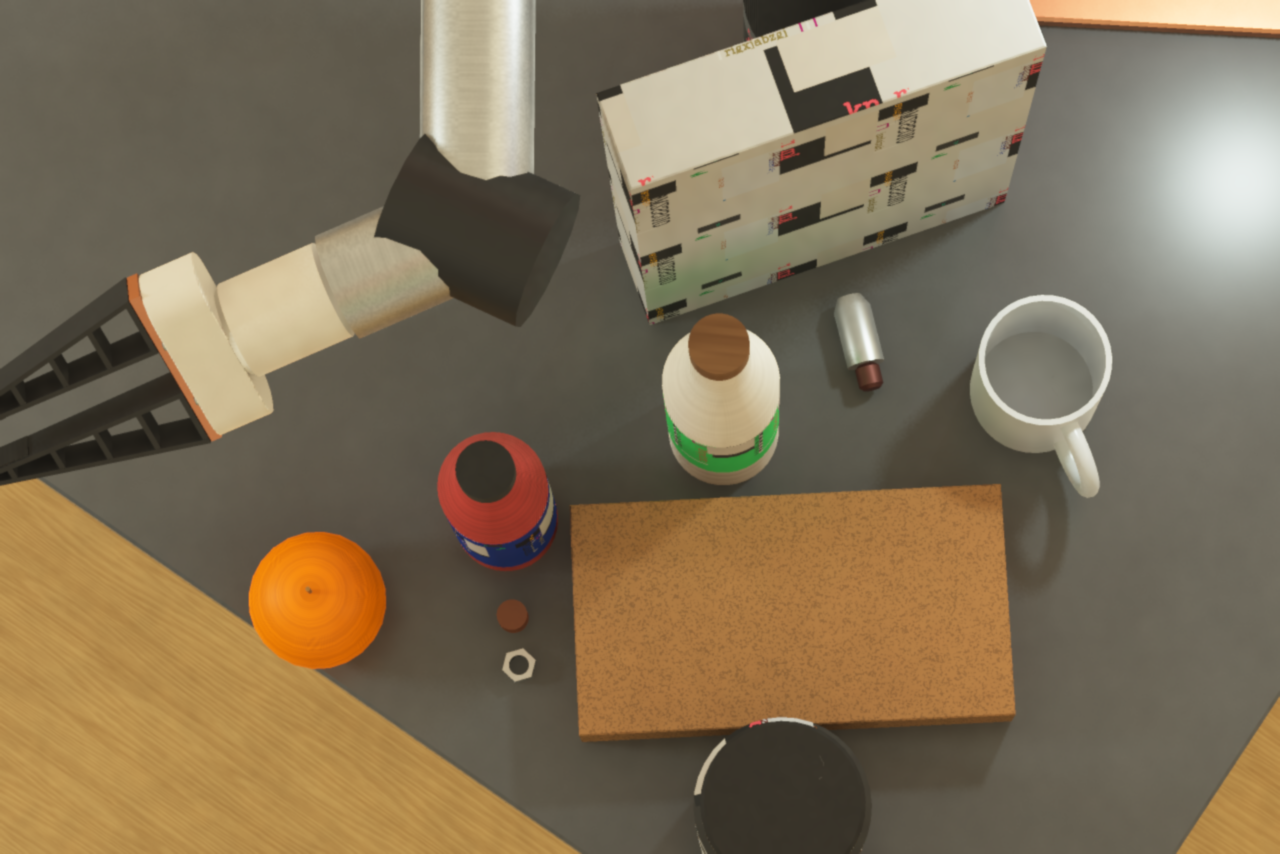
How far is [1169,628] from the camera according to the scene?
1.960m

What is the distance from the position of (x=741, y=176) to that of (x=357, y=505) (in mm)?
351

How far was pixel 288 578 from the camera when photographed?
6.279 ft

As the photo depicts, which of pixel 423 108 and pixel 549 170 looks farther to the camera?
pixel 549 170

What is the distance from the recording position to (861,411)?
1987 millimetres

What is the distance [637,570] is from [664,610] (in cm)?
2.6

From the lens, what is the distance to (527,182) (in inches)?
65.70

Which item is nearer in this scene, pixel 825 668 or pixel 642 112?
pixel 642 112

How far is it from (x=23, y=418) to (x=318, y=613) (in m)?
0.219

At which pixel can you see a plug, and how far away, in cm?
(859, 340), 197.4 cm

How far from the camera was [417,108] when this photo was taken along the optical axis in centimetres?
202.7

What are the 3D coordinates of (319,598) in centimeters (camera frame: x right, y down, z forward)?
(-16.8, 9.0, 191.0)

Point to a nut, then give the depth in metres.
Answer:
(519, 654), 1.960 metres

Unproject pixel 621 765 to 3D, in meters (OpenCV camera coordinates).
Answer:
(-0.010, 0.182, 1.956)

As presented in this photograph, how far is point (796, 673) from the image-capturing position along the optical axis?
1.928m

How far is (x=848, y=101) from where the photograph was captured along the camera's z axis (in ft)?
5.606

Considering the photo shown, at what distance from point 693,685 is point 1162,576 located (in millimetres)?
263

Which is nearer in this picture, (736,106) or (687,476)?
(736,106)

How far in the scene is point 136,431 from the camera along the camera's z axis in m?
1.730
